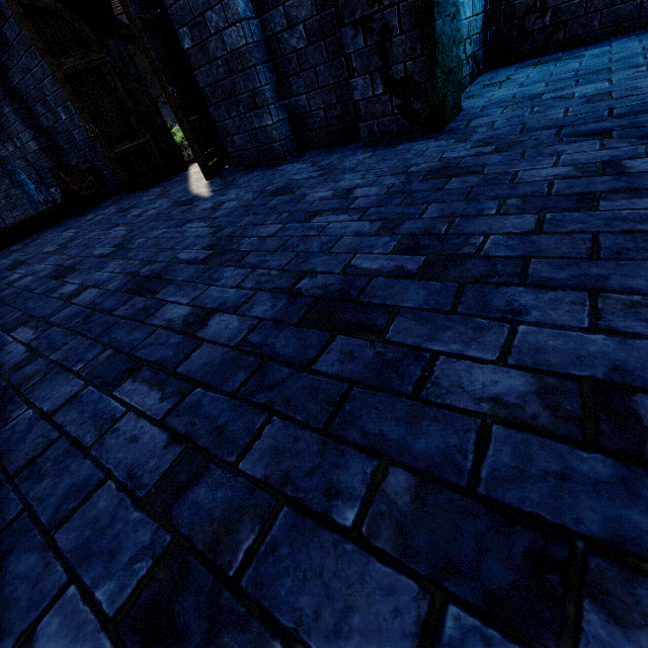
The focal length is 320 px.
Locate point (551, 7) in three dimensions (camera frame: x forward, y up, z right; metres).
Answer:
(4.30, 4.20, 3.01)

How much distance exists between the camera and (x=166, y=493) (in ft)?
2.89

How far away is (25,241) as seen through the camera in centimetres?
505

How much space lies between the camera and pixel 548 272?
1.13m

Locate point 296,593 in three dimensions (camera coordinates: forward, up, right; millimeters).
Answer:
(628, -523, -54)

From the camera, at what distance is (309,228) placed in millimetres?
2086

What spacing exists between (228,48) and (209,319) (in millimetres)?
3581

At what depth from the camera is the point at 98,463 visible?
1.04 metres

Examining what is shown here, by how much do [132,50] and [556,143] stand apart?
3929cm

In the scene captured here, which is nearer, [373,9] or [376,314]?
[376,314]

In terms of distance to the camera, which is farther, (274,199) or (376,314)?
(274,199)

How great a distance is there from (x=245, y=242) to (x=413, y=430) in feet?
5.90

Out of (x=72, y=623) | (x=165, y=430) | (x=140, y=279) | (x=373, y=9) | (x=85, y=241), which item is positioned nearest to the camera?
(x=72, y=623)

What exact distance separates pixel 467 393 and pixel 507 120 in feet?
9.52

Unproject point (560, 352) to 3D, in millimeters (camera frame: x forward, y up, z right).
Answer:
(871, -78, 635)

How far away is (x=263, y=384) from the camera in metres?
1.10

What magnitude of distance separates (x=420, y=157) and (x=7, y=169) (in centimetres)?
1548

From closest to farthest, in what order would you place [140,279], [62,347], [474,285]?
[474,285] → [62,347] → [140,279]

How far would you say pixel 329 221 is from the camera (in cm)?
208

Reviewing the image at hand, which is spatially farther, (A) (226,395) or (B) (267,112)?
(B) (267,112)

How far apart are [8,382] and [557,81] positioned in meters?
5.23

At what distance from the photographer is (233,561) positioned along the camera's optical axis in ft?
2.31

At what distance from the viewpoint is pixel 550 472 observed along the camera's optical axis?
0.66 metres
